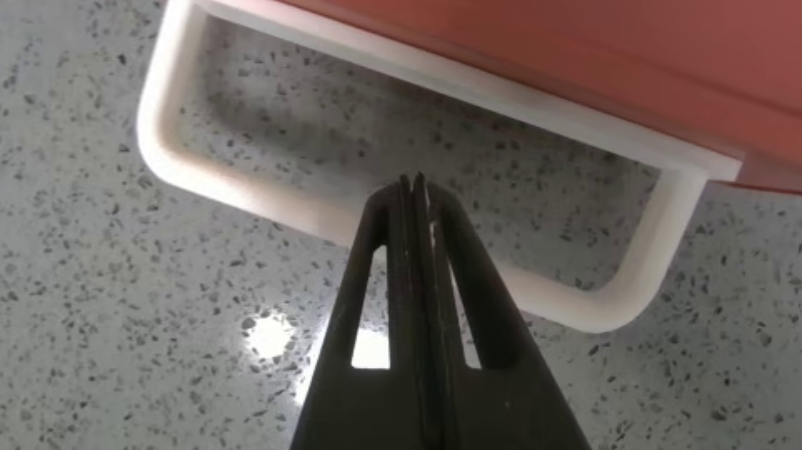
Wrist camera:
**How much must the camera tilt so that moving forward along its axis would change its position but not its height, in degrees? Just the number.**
82

